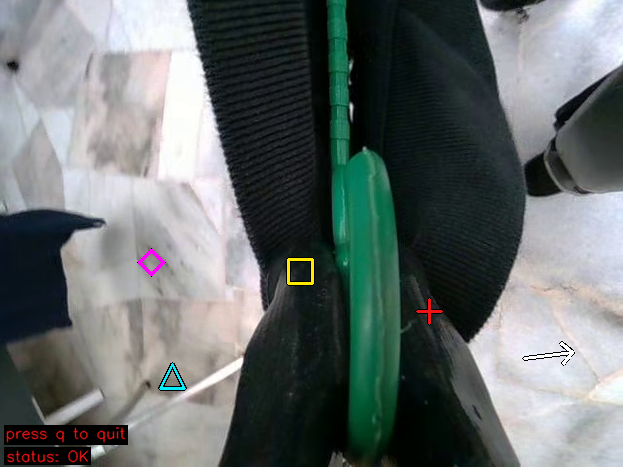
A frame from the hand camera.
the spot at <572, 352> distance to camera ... 66.2 centimetres.
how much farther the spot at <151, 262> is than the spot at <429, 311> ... 102.2 centimetres.
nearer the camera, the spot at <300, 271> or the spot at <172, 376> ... The spot at <300, 271>.
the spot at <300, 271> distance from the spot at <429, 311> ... 2.3 centimetres.
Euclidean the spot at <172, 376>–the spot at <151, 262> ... 34.2 centimetres.
